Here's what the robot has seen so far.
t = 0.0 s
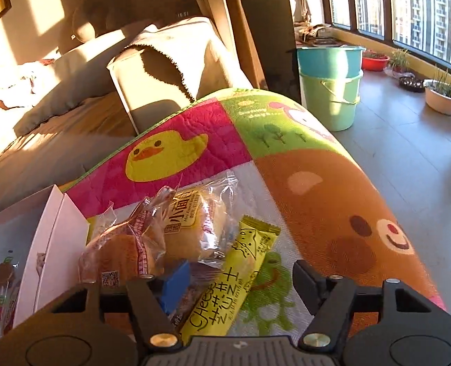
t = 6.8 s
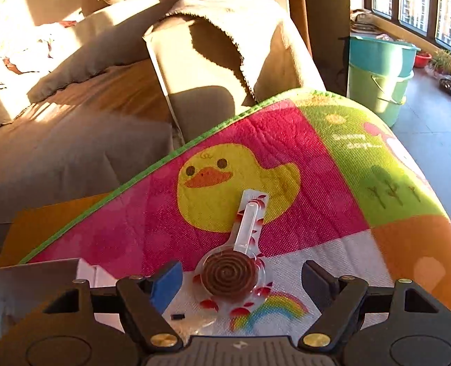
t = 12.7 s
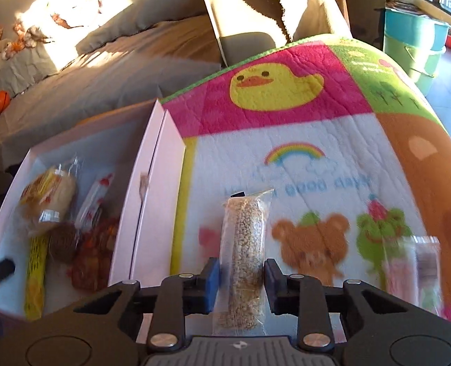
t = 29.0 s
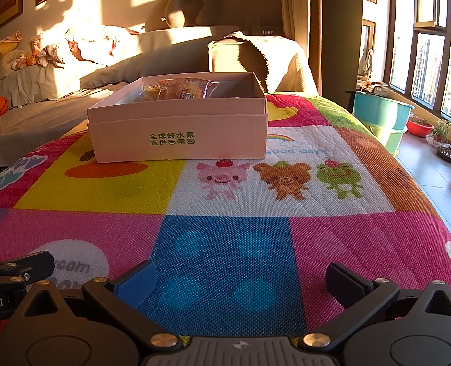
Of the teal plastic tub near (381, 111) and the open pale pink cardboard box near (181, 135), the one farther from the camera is the teal plastic tub.
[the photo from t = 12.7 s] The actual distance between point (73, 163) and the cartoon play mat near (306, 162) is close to 0.252 m.
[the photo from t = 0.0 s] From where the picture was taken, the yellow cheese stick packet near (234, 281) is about 0.164 m away.
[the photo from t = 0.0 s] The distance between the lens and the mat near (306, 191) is 0.228 m.
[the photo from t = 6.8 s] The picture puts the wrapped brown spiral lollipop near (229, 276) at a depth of 0.176 m.
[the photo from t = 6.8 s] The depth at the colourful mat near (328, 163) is 0.241 m.
